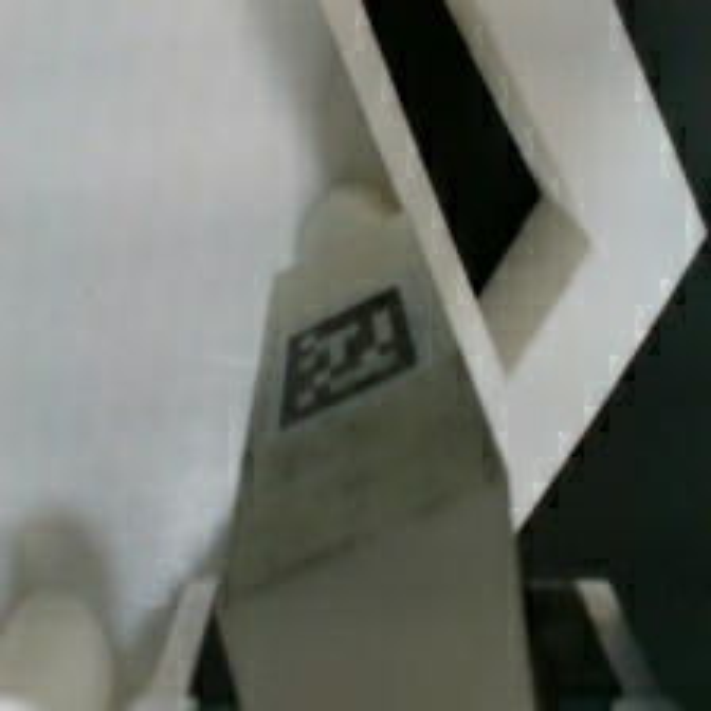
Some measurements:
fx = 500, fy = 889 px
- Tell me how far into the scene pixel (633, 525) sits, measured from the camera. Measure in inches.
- 6.3 in
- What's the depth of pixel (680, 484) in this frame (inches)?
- 6.2 in
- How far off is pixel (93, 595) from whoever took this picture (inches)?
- 5.8 in
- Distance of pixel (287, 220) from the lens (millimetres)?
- 131 mm
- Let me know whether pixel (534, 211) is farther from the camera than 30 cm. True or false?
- false
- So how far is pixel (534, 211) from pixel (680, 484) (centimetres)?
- 7.7 cm
